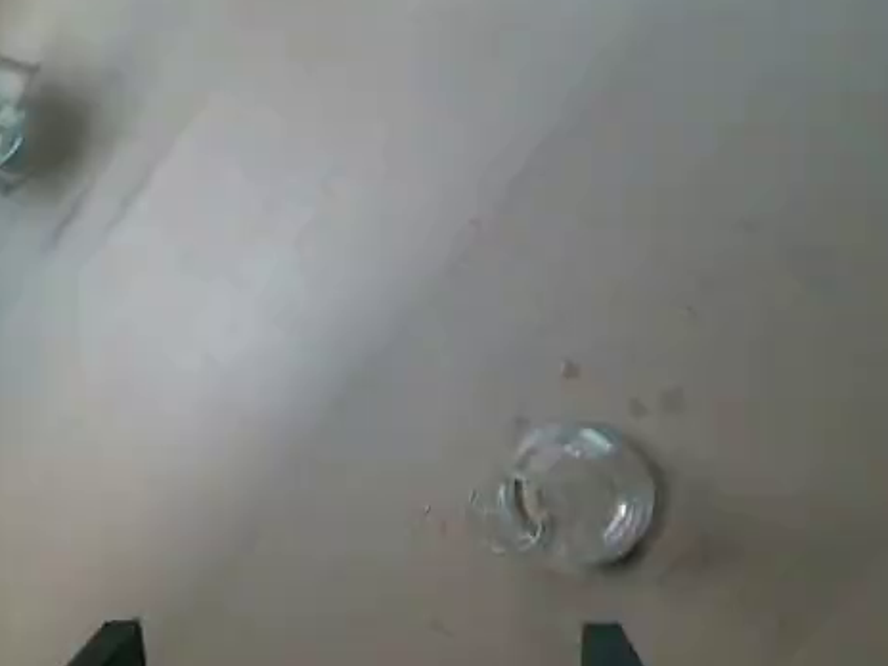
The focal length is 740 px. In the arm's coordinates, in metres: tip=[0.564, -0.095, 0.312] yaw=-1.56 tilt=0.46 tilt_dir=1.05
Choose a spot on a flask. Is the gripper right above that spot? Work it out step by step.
Flask: pixel (571, 492)
Going straight down, the gripper lands at: (603, 512)
Offset right in the picture ≈ -0.019 m
Offset up in the picture ≈ 0.012 m
Picture right, in the arm's axes = (cos(yaw), sin(yaw)) = (cos(-1.56), sin(-1.56)) = (0.011, -1.000)
Picture up, in the arm's axes = (-sin(yaw), cos(yaw)) = (1.000, 0.011)
Move = offset right × picture right + offset up × picture up = -0.019 × (0.011, -1.000) + 0.012 × (1.000, 0.011) = (0.012, 0.019) m
Target = tip + move = (0.564, -0.095) + (0.012, 0.019) = (0.576, -0.076) m
Distance to move = √(0.012² + 0.019²) = 0.022 m
Lined up (within 0.02 m)? 0.022 ≥ 0.02, so no
